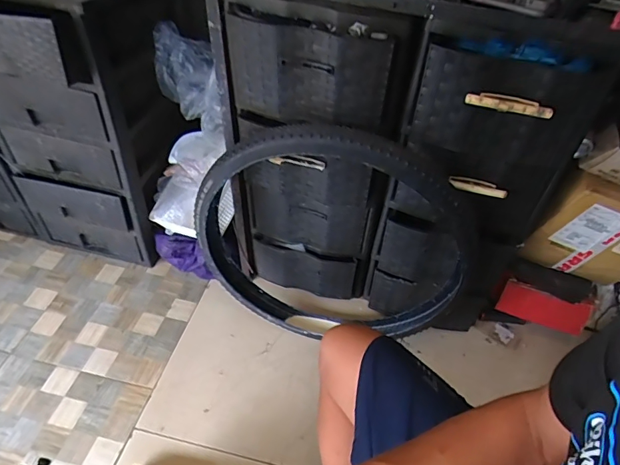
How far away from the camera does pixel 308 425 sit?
109.4 cm

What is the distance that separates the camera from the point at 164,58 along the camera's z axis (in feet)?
3.721

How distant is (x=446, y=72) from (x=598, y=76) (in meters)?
0.237

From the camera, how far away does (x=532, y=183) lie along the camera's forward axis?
84.8 centimetres

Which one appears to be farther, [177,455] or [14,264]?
[14,264]

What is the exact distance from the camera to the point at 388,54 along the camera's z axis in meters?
0.737

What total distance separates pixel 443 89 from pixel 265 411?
857mm

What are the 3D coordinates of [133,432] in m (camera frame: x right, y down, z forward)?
(-0.420, 0.478, 1.075)

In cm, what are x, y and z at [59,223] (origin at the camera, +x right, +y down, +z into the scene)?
(-75.1, -2.7, 136.7)

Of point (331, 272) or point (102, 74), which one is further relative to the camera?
point (331, 272)

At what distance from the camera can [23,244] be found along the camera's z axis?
56.84 inches

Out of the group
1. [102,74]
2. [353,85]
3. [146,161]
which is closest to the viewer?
[353,85]

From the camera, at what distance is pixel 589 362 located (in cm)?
31.7

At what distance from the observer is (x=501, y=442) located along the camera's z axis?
39.5 cm

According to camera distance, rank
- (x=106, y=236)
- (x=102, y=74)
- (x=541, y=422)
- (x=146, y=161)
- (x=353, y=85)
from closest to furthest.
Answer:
(x=541, y=422), (x=353, y=85), (x=102, y=74), (x=146, y=161), (x=106, y=236)

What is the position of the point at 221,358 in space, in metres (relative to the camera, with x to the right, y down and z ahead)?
(-0.238, 0.342, 1.203)

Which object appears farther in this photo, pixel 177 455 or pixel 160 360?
pixel 160 360

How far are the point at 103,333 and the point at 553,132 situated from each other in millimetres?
1210

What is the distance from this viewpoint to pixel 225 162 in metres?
0.900

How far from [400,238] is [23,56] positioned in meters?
0.874

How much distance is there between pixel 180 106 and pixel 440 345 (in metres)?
0.980

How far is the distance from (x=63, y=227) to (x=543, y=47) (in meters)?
1.353

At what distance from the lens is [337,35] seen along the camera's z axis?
74.1cm
